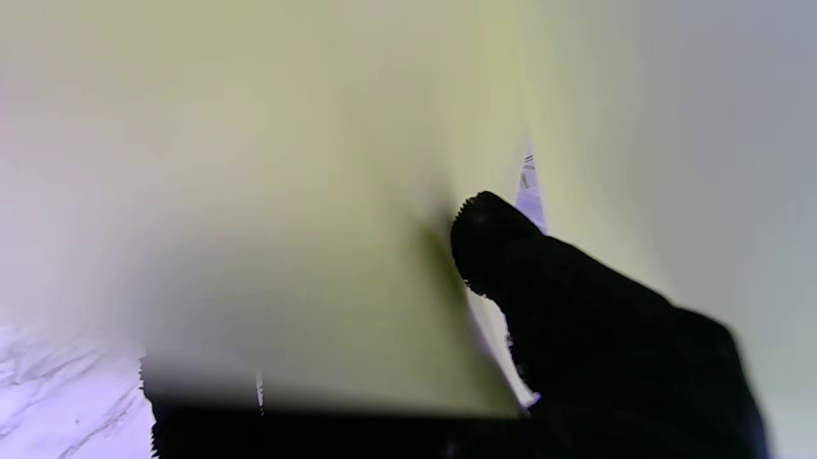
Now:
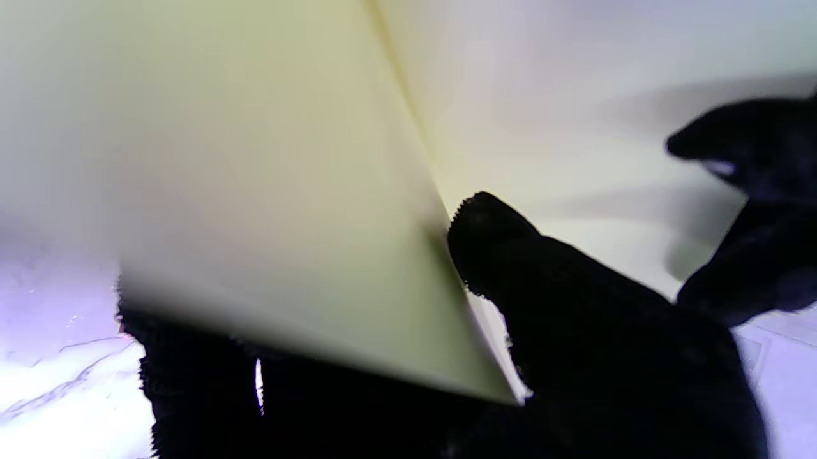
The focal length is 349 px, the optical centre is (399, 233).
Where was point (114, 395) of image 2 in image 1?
out of view
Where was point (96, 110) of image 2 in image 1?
out of view
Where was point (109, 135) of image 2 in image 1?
out of view
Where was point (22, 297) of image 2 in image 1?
out of view
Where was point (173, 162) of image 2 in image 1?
out of view
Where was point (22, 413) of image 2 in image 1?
out of view
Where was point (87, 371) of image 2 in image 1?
out of view
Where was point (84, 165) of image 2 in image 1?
out of view
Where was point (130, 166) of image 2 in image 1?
out of view
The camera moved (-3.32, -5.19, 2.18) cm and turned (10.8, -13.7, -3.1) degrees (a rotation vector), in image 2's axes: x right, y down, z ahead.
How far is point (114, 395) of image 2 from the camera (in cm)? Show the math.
Same point in image 1: out of view, so can't triangulate
Depth by eye: about 13.5 cm
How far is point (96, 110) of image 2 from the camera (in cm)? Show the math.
Same point in image 1: out of view, so can't triangulate
Depth by eye: about 9.3 cm
